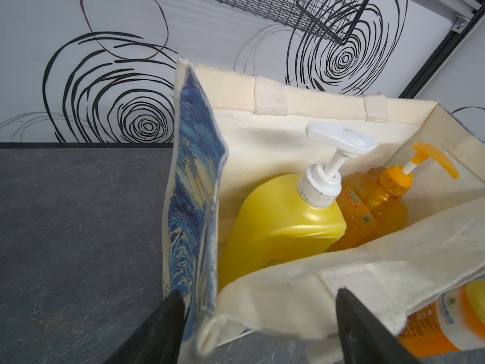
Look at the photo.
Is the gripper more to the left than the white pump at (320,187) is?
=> Yes
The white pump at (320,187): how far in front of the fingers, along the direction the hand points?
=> Around 0.092m
